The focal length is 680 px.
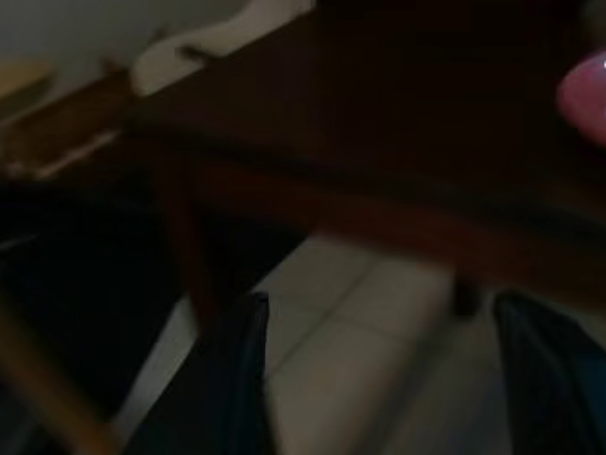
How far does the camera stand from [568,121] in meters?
0.387

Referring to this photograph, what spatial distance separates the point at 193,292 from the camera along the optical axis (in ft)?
1.808

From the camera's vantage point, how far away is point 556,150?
36.9 cm

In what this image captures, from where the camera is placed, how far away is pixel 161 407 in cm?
7.5

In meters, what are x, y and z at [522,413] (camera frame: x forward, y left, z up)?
(0.094, -0.031, -0.026)

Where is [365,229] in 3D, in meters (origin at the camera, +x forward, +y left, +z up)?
(0.406, -0.037, -0.001)

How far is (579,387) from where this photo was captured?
0.241 feet

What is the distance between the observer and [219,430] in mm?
70

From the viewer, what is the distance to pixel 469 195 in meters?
0.349

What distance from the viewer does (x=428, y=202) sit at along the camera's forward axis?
36.5 cm

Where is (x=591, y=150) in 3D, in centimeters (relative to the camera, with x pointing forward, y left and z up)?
(36.3, -15.6, 4.2)

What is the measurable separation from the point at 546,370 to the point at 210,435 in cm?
4.2

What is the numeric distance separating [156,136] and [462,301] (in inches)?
30.96

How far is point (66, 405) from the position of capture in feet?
2.222
